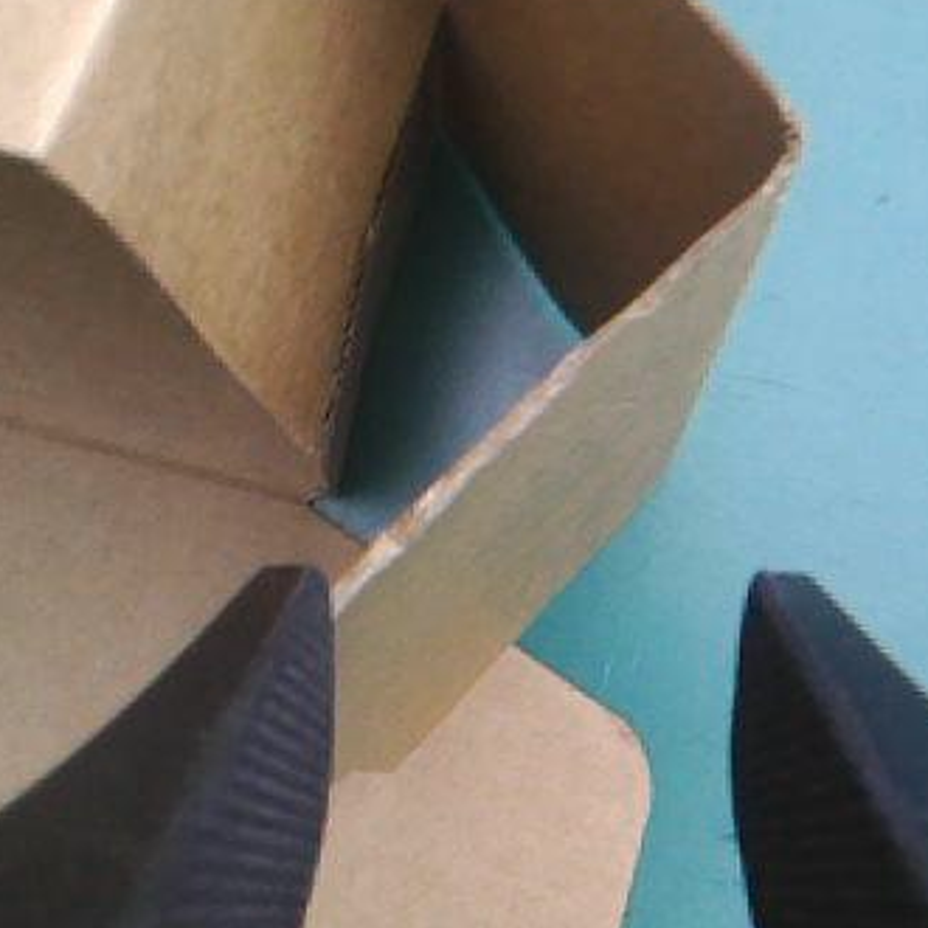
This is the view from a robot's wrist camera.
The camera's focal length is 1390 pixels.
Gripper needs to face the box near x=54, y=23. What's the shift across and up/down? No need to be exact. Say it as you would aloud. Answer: Left five centimetres, up five centimetres
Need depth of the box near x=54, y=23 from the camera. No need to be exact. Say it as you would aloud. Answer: Fifteen centimetres
